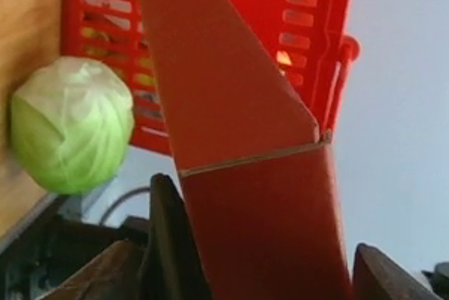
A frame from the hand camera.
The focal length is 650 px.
### For the cabbage to come late in a sideways sweep across the picture, which side should the sweep start on, right or left?
Right.

### To set a cup down right next to the cabbage, which side of the image should it go on, right or left?
Left.

